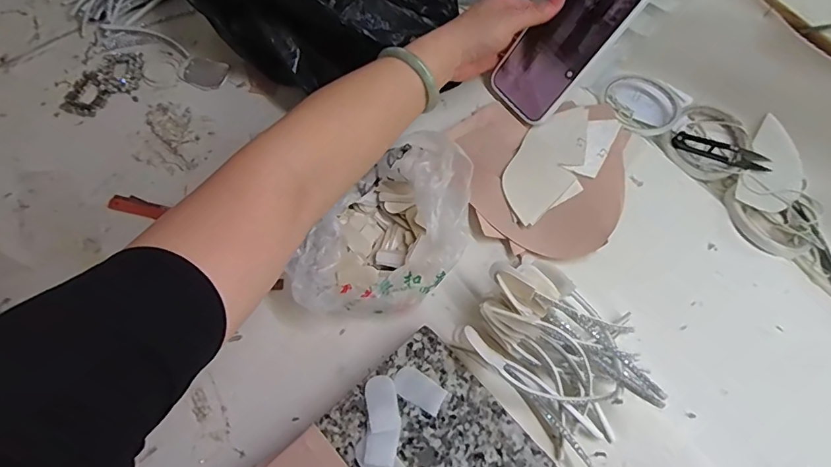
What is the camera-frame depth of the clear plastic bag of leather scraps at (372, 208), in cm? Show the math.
Opposite edges: (466, 154), (311, 311)
Physical size across the view ≈ 20.1 cm
Size in pixels = sqrt((466 - 311)^2 + (311 - 154)^2) = 221 px
Focal length ≈ 480 px
Depth = focal length * physical size / size in pixels = 480 * 20.1 / 221 = 43.7 cm
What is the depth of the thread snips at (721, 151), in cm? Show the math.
Opposite edges: (671, 139), (771, 169)
Physical size across the view ≈ 11.4 cm
Size in pixels = sqrt((771 - 671)^2 + (169 - 139)^2) = 104 px
Depth = focal length * physical size / size in pixels = 480 * 11.4 / 104 = 52.6 cm
